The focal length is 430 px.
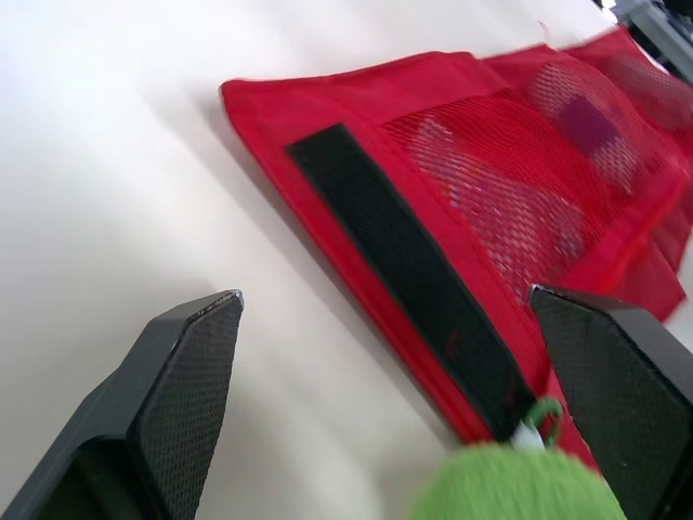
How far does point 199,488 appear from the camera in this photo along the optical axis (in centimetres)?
7.2

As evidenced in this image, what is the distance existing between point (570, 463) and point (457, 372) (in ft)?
0.12

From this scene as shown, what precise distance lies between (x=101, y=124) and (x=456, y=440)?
0.13 metres

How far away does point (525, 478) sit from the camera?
9.7 cm

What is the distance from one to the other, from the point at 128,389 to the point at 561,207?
0.18 metres

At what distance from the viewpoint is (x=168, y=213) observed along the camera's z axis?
0.11m

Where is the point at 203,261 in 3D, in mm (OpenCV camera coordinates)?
(-39, 0, 110)

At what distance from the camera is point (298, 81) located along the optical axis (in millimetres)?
154

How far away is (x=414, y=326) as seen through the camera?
0.417 feet

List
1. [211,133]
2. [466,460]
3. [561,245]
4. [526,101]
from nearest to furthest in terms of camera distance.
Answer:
[466,460], [211,133], [561,245], [526,101]

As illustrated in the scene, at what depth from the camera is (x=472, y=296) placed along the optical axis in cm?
13.2

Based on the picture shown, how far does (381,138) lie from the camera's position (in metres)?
0.15

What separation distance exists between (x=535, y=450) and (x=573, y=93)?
0.701ft

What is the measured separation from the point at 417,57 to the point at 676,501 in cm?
19.6

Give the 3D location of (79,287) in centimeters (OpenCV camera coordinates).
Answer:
(-6.1, 0.6, 9.4)

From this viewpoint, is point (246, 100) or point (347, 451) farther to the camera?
point (246, 100)

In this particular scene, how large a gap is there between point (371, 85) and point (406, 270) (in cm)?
8.9

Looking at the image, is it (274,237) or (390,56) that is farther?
(390,56)

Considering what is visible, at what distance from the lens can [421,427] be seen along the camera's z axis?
119mm

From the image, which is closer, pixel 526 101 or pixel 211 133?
pixel 211 133

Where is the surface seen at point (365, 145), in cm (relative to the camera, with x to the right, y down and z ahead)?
(0.5, -4.0, 14.5)

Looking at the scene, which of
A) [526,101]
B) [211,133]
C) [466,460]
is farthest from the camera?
[526,101]

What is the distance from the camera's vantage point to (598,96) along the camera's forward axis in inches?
9.61
